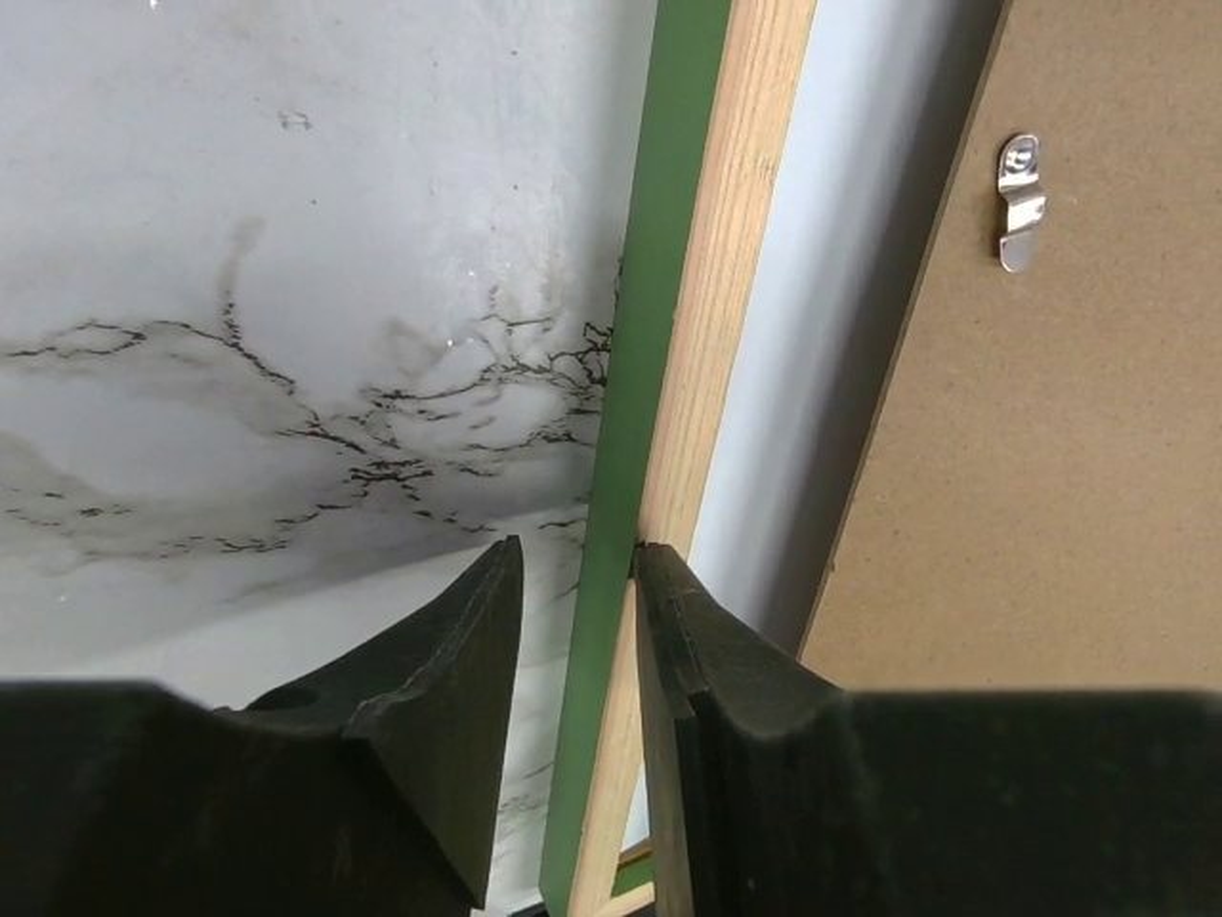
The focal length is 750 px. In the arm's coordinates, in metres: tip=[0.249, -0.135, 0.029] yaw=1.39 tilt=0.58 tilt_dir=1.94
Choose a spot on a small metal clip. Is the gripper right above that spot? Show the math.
Small metal clip: pixel (1020, 190)
Where the gripper would land: (547, 517)
Gap right in the picture ≈ 0.119 m
Gap up in the picture ≈ 0.057 m
Picture right, in the arm's axes = (cos(yaw), sin(yaw)) = (cos(1.39), sin(1.39)) = (0.180, 0.984)
Picture up, in the arm's axes = (-sin(yaw), cos(yaw)) = (-0.984, 0.180)
Move = gap right × picture right + gap up × picture up = 0.119 × (0.180, 0.984) + 0.057 × (-0.984, 0.180) = (-0.035, 0.127) m
New position = tip + move = (0.249, -0.135) + (-0.035, 0.127) = (0.214, -0.008) m
Length of the move = √((-0.035)² + 0.127²) = 0.132 m
Lined up (within 0.02 m)? 0.132 ≥ 0.02, so no
